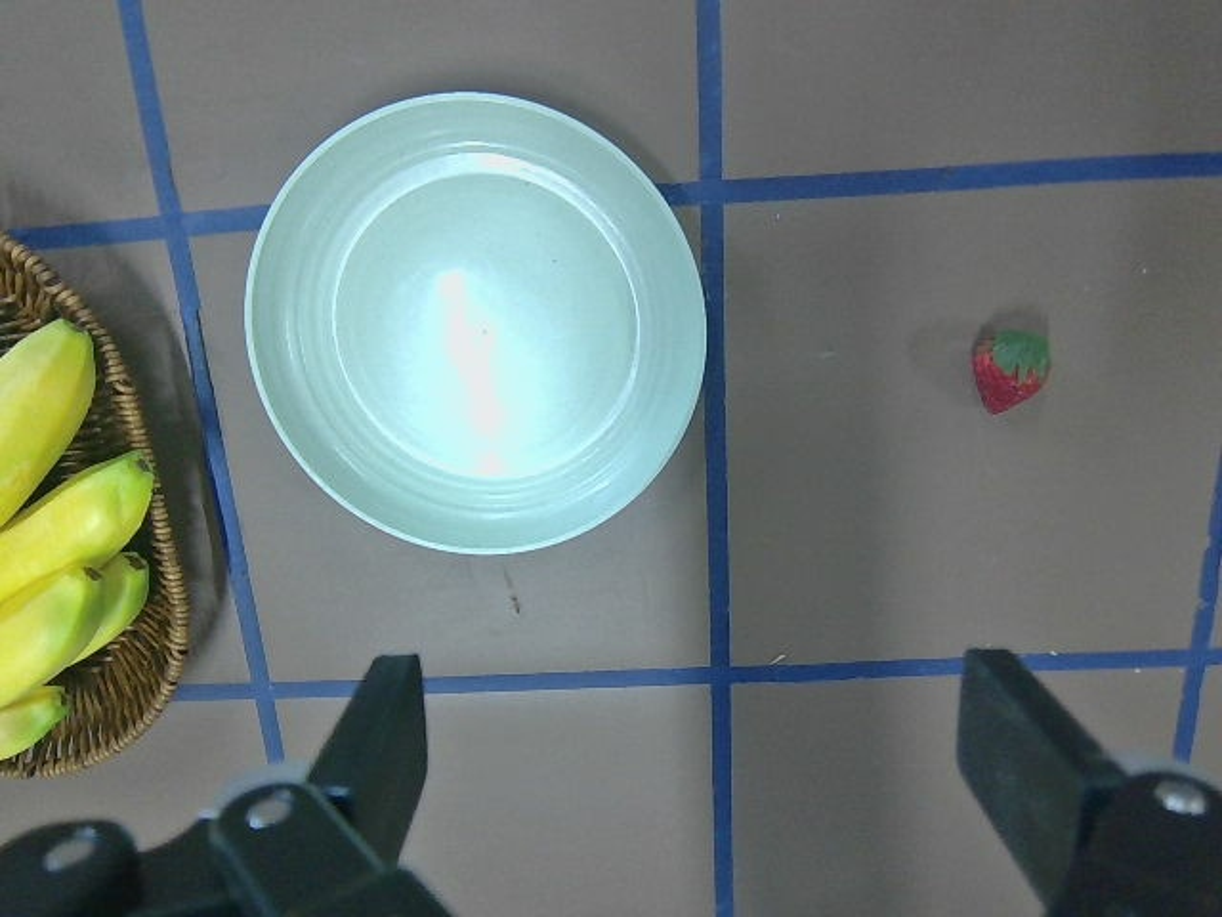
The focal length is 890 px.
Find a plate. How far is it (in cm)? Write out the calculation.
Position in the image: (478, 300)
Endpoints: (475, 94), (475, 553)
Span in pixels = 553 − 94 = 459 px
True span ≈ 19.5 cm
Depth = focal length × true span / span in pixels = 890 × 19.5 / 459 = 37.8 cm
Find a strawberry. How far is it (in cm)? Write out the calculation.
Position in the image: (1012, 363)
Endpoints: (977, 378), (1048, 358)
Span in pixels = √((1048 − 977)² + (378 − 358)²) = 74 px
True span ≈ 3.1 cm
Depth = focal length × true span / span in pixels = 890 × 3.1 / 74 = 37.3 cm
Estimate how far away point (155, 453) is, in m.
0.424
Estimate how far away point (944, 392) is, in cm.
40.7
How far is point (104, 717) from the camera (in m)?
0.435
